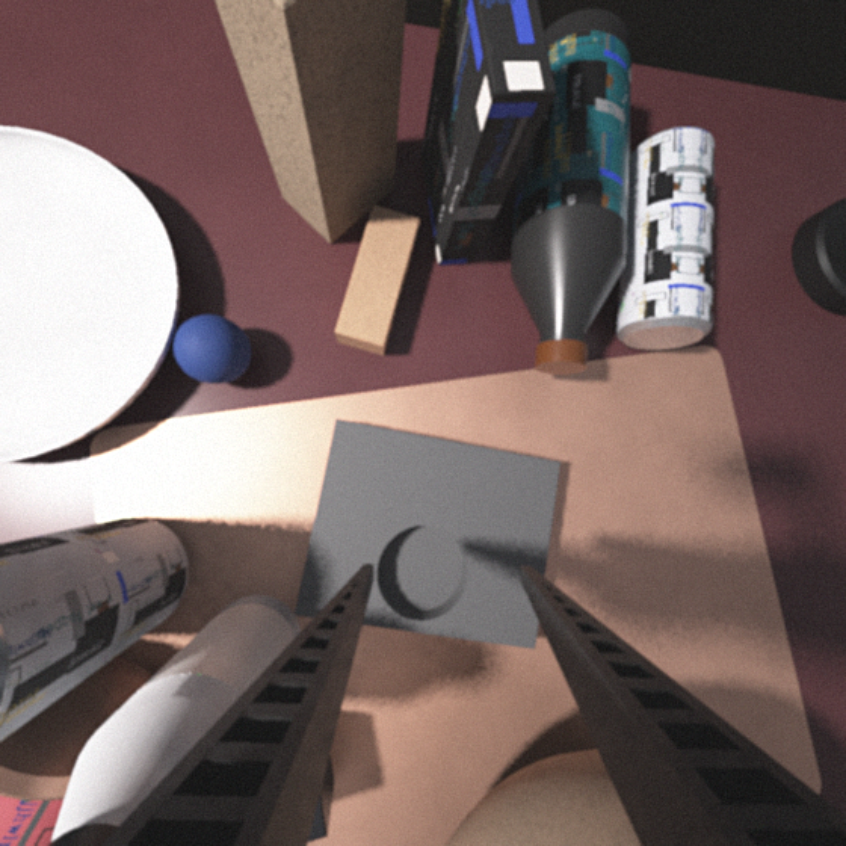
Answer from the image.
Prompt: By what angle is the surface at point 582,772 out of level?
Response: 75°

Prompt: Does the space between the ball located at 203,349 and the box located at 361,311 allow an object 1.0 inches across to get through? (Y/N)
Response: Y

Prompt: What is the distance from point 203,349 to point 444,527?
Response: 6.6 inches

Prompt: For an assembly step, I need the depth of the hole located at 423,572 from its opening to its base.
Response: 0.6 inches

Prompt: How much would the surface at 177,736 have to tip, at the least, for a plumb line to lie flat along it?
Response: 25°

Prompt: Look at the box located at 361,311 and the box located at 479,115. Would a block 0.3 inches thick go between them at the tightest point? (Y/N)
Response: Y

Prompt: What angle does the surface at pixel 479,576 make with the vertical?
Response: 90°

